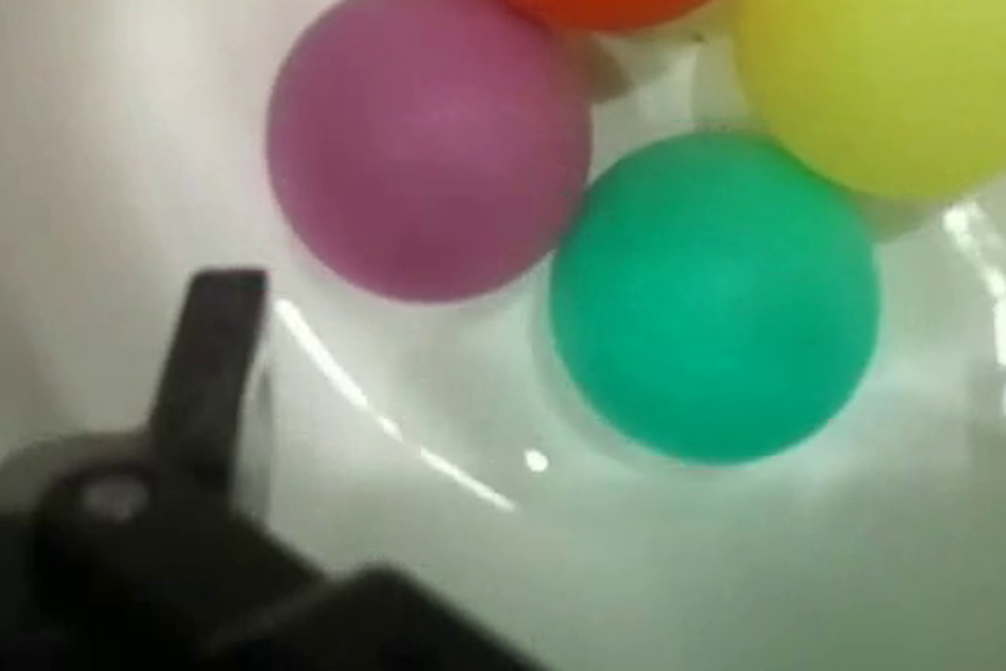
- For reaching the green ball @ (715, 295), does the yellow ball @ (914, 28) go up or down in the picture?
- down
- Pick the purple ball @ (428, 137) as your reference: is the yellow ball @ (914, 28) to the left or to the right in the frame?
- right
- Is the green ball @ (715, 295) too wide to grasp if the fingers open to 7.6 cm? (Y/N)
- N
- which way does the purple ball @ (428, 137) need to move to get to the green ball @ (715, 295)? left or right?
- right
